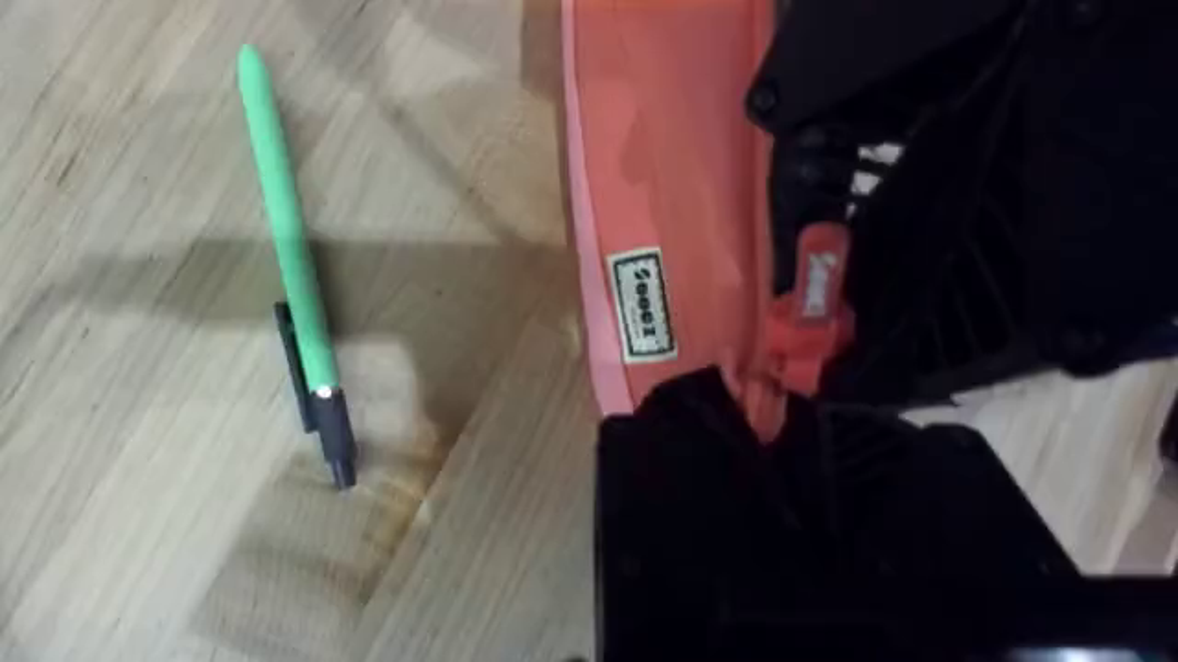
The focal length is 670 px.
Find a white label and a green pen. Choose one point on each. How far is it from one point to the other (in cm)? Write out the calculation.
White label: at (635, 267), depth ≈ 21.5 cm
Green pen: at (300, 313), depth ≈ 21.6 cm
Offset across the image ≈ 10.9 cm
Depth offset = 21.6 - 21.5 = 0.1 cm
Total distance = √(offset across the image² + depth offset²) = √(10.9² + 0.1²) = 10.9 cm
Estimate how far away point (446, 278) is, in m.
0.238
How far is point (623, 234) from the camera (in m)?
0.218
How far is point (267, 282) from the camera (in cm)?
22.1
